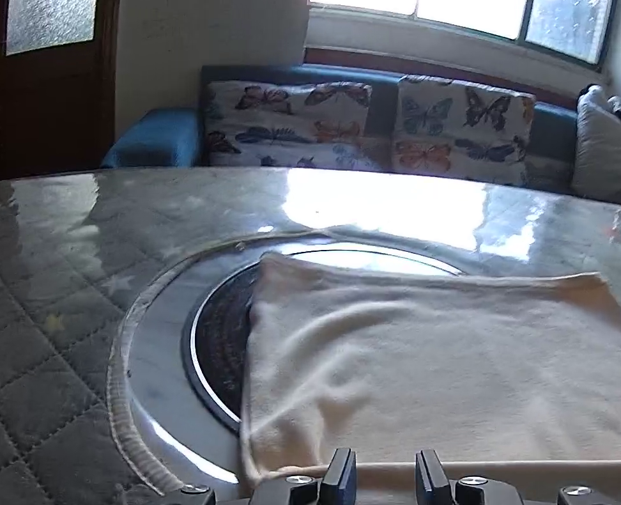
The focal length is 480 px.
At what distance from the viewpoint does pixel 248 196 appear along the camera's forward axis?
0.503m

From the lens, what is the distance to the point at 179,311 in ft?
0.995

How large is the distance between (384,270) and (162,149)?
0.999m

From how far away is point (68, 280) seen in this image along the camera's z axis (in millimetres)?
327

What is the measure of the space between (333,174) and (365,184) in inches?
1.92

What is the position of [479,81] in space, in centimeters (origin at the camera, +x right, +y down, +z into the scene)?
(88.5, -98.5, 240.1)

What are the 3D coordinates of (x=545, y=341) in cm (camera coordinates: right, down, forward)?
(15.7, 5.6, 28.7)

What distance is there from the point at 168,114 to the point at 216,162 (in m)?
0.283

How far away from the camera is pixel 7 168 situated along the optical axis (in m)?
1.947

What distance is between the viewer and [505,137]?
6.071 ft

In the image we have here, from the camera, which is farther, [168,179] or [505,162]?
[505,162]

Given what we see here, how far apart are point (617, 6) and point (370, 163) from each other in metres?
2.390

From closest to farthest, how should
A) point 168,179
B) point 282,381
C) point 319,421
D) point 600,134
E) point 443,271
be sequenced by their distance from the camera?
point 319,421
point 282,381
point 443,271
point 168,179
point 600,134

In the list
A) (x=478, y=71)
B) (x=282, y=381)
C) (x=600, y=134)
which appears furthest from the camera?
(x=478, y=71)

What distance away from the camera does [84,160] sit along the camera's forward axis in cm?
200.0

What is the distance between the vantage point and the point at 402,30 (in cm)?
241.1

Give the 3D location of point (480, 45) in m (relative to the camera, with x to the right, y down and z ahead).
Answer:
(0.926, -1.264, 2.481)

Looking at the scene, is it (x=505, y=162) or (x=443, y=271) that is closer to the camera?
(x=443, y=271)

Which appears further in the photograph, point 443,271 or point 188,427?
point 443,271

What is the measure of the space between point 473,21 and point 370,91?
1327mm

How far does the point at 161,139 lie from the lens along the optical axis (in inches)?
49.54

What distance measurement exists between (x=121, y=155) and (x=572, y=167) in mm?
1921

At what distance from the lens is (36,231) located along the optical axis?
408mm
